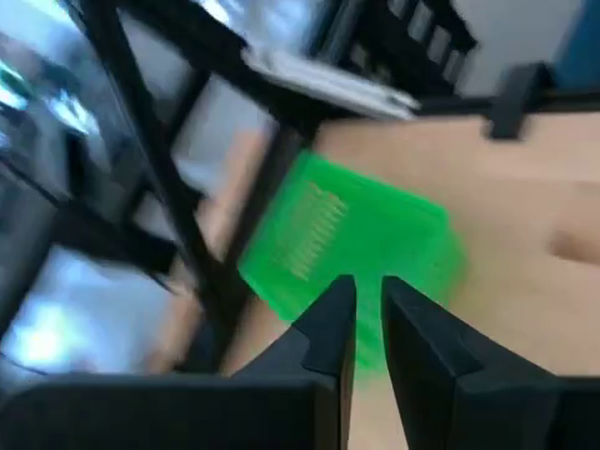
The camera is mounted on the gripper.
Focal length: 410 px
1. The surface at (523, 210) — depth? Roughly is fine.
10 inches.
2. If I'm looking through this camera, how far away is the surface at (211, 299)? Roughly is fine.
16 inches.
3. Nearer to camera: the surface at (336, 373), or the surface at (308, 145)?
The surface at (336, 373).
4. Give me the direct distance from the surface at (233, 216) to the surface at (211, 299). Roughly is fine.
4 inches.
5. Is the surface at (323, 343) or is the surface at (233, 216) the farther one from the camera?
The surface at (233, 216).
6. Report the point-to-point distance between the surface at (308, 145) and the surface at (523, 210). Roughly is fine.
9 inches.
